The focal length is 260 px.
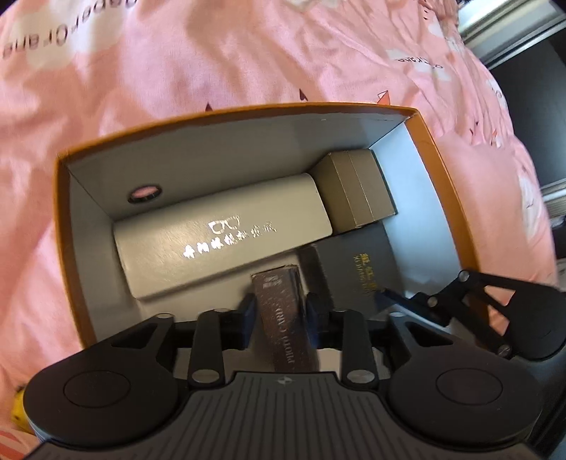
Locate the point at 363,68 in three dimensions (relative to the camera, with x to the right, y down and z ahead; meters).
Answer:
(0.100, -0.208, 0.267)

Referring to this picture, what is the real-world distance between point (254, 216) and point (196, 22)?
0.200 metres

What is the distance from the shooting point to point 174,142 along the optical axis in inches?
4.27

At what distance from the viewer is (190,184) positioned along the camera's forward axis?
0.160 metres

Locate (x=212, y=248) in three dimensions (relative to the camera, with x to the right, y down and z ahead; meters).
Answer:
(-0.048, 0.008, 0.176)

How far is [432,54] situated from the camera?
39.9cm

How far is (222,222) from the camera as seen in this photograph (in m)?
0.182

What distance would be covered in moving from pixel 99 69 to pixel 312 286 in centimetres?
28.7

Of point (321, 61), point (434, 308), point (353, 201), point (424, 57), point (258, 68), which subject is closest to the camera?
point (434, 308)

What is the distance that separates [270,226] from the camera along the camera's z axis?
194 millimetres

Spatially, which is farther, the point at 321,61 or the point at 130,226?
the point at 321,61

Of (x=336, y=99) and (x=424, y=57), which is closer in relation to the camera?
(x=336, y=99)

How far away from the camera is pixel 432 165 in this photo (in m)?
0.162

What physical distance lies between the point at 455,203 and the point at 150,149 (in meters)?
0.187

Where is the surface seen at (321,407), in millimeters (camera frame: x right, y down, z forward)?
(9, 38, 50)

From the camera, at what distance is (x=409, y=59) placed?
0.321 meters

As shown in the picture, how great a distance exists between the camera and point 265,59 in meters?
0.220

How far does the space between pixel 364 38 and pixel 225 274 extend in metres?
0.391

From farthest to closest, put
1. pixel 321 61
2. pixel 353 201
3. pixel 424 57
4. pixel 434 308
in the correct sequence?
pixel 424 57 > pixel 321 61 > pixel 353 201 > pixel 434 308

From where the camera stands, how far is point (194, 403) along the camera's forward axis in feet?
0.165

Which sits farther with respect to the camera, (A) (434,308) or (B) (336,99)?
(B) (336,99)

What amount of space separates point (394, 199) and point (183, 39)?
235 millimetres

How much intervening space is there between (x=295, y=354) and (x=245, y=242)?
0.286 ft
